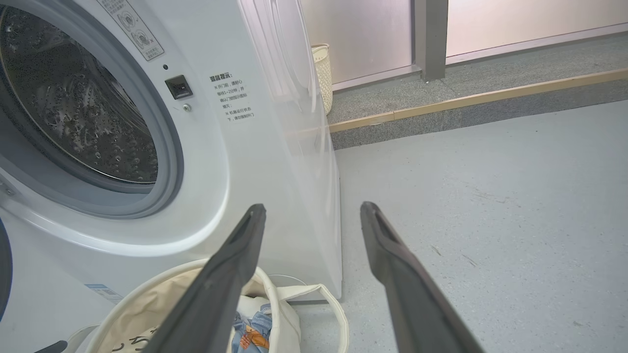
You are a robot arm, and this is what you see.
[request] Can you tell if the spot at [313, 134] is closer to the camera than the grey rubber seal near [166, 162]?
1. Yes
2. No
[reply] 2
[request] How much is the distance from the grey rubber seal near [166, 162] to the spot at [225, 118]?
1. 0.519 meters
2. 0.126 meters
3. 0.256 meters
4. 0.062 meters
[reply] 2
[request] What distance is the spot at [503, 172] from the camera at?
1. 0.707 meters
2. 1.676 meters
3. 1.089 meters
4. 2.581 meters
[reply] 1
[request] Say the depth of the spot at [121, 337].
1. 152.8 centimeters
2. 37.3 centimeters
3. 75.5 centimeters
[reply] 2
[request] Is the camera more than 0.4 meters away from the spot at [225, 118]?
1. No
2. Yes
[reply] 1
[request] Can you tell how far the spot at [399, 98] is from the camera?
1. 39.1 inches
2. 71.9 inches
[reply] 1
